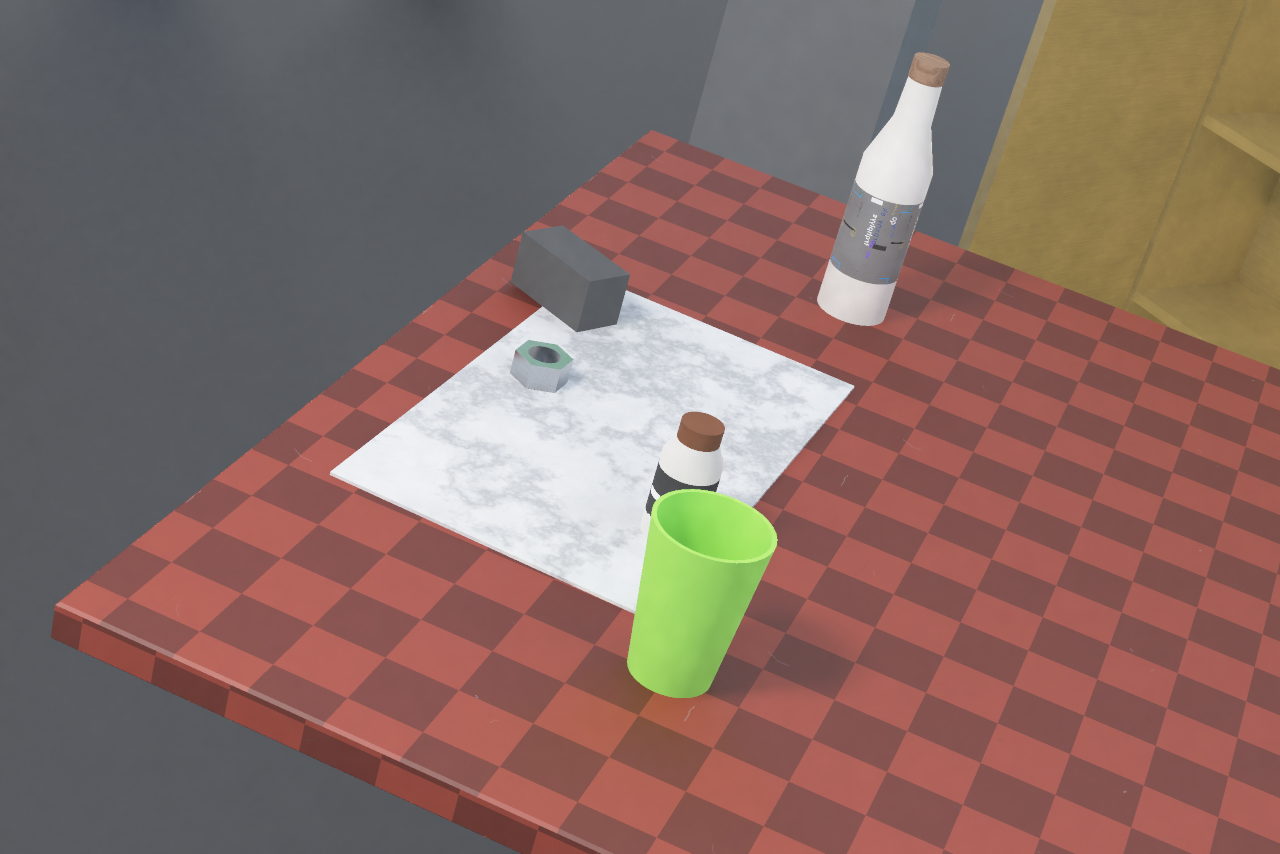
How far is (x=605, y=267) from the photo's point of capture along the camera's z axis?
1.764 m

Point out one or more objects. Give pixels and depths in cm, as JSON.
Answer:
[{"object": "cup", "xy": [695, 588], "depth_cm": 132.7}, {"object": "block", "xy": [570, 278], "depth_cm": 175.2}]

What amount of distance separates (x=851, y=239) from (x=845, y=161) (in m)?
1.385

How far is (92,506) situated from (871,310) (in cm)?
103.4

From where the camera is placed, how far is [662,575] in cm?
133.5

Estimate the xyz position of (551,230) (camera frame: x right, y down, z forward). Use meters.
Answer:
(-0.071, -0.157, 1.799)

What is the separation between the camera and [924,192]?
1.856 m

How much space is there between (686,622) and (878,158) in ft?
2.046

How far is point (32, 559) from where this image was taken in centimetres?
240.3

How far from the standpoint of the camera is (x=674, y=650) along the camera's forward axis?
1.356 meters

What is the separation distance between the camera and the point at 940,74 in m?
1.808

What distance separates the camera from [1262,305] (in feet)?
8.654

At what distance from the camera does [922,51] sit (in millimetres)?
3338

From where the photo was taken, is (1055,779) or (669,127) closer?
(1055,779)

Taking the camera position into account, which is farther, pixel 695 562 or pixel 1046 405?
pixel 1046 405

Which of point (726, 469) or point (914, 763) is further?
point (726, 469)

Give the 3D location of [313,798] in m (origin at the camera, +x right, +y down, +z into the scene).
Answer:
(-0.318, 0.361, 2.184)

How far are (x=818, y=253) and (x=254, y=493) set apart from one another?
0.717 m
